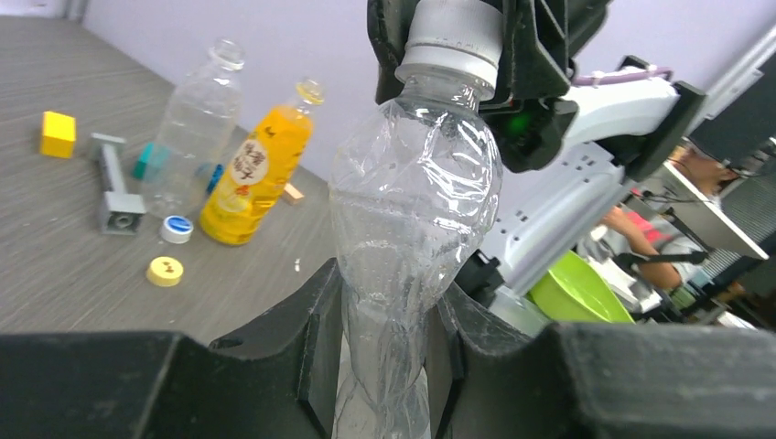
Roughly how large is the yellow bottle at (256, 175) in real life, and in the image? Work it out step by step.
Actual size ~ 21.6 cm
Edges: (212, 238), (320, 85)
Apparent size = sqrt((320 - 212)**2 + (238 - 85)**2) = 187 px
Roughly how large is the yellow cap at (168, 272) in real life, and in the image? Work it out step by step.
Actual size ~ 3.0 cm
Edges: (150, 265), (180, 278)
Apparent size = sqrt((180 - 150)**2 + (278 - 265)**2) = 33 px
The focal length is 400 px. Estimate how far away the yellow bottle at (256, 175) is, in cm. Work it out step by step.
Distance = focal length * actual size / apparent size = 400 * 21.6 / 187 = 46.2 cm
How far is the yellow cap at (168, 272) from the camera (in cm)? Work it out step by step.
Distance = focal length * actual size / apparent size = 400 * 3.0 / 33 = 36.4 cm
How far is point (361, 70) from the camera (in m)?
0.707
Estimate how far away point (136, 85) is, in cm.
64.2
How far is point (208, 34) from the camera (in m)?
0.703
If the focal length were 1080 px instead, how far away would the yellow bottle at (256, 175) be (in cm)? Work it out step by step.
Distance = focal length * actual size / apparent size = 1080 * 21.6 / 187 = 124.7 cm
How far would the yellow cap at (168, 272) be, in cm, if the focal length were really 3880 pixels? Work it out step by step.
Distance = focal length * actual size / apparent size = 3880 * 3.0 / 33 = 352.7 cm
